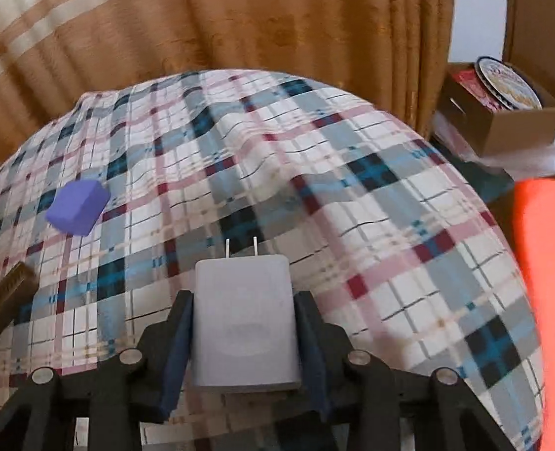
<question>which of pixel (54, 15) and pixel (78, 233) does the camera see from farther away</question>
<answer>pixel (54, 15)</answer>
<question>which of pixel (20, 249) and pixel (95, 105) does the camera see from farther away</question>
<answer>pixel (95, 105)</answer>
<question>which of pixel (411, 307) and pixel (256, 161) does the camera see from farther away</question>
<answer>pixel (256, 161)</answer>
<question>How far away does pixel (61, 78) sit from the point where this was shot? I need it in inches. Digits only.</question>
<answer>14.9</answer>
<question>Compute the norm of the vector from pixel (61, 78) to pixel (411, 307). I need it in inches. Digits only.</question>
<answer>22.6</answer>
